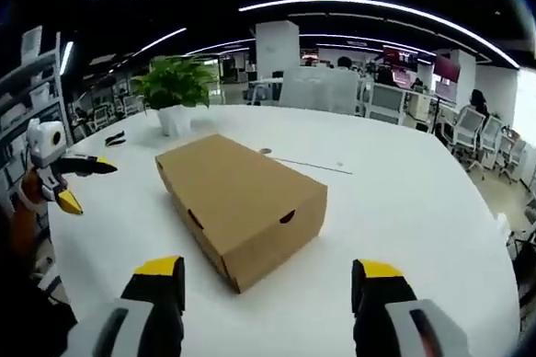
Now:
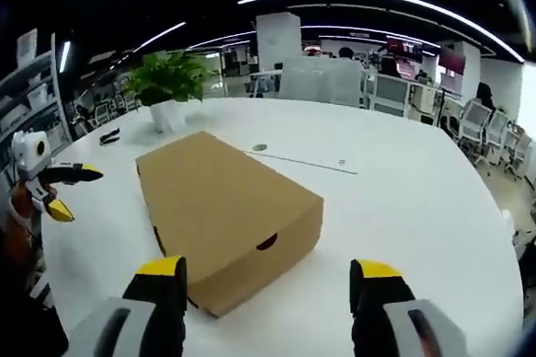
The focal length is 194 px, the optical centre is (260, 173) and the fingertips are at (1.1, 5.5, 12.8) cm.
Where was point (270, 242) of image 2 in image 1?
[288, 217]
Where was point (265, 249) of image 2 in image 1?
[285, 223]
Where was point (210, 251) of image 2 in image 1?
[238, 226]
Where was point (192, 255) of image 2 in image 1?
[222, 229]
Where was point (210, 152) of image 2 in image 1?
[227, 150]
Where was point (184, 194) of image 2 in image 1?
[209, 184]
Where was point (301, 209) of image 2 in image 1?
[309, 194]
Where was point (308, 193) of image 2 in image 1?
[313, 182]
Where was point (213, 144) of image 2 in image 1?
[229, 144]
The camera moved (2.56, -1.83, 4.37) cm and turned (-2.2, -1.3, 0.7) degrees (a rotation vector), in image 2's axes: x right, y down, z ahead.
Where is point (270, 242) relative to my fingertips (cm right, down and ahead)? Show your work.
Match in image 1: (288, 217)
Lens distortion: small
With the camera's turn undone = (288, 217) rotated by (2.2, 1.3, -0.7) degrees = (293, 209)
Parallax in y = 209 − 242 = -33 px
Pixels from centre = 209 − 173 = 36 px
Depth = (focal length × move down − pixels from centre × move ahead) ÷ parallax = (194 × (-1.83) − 36 × 4.37) ÷ (-33) = (-355.02 − 157.32) ÷ (-33) = -512.34 ÷ (-33) = 15.5 cm
Right of the camera ≈ 0.8 cm
Down from the camera ≈ 5.7 cm
From the fingertips = (right, down, depth) − fingertips = (0.8, 5.7, 15.5) − (1.1, 5.5, 12.8) = (-0.3, 0.2, 2.7) cm
If I closed now, would that point be between the fingertips? no
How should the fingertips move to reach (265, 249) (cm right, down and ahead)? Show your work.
Match in image 1: (285, 223)
Lens distortion: too large to triangulate
Estimated depth ≈ 15.4 cm
Right of the camera ≈ 0.4 cm
Down from the camera ≈ 6.4 cm
From the fingertips = (right, down, depth) − fingertips = (0.4, 6.4, 15.4) − (1.1, 5.5, 12.8) = (-0.7, 0.9, 2.6) cm
If I closed now, would that point be between the fingertips? no
